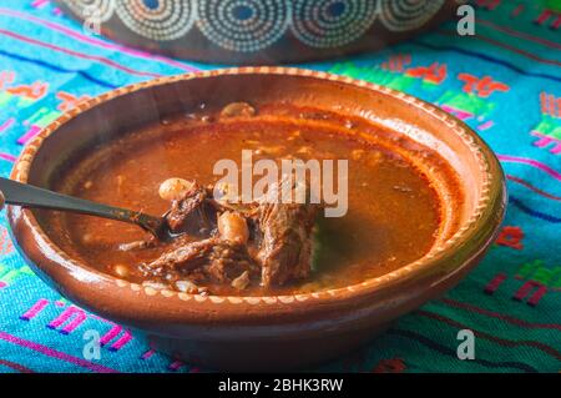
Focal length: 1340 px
<question>how long is the shredded meat at x=232, y=255 actually, not in the image</question>
<answer>7.0 centimeters.</answer>
<question>Bigger in real life: the garbanzo bean at x=173, y=189 or the clay bowl at x=266, y=315?</question>
<answer>The clay bowl.</answer>
<question>Estimate the distance that separates the chunk of beef at x=203, y=262 and the garbanzo bean at x=173, y=189.</question>
<answer>6.1 centimeters.</answer>
<question>Estimate the actual length of the chunk of beef at x=203, y=262.</question>
<answer>4.4 centimeters.</answer>
<question>distance from camera to the shredded meat at x=232, y=255?</question>
<answer>53.8 centimeters.</answer>
